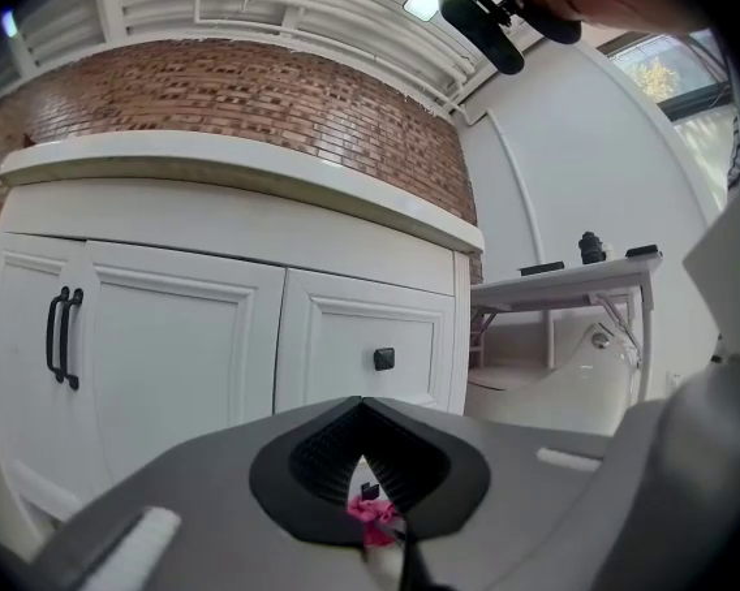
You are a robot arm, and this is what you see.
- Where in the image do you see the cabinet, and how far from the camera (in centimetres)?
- [172, 348], 15.1 cm
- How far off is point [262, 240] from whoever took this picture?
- 21.3 cm.
